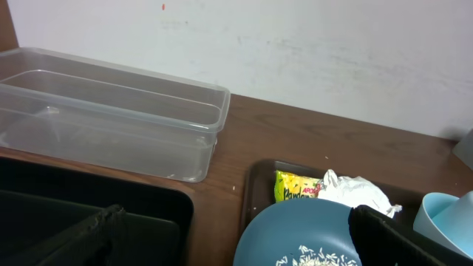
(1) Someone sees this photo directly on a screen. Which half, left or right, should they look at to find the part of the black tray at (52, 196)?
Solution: Left
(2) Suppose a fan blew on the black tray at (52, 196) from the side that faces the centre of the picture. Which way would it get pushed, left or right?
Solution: Left
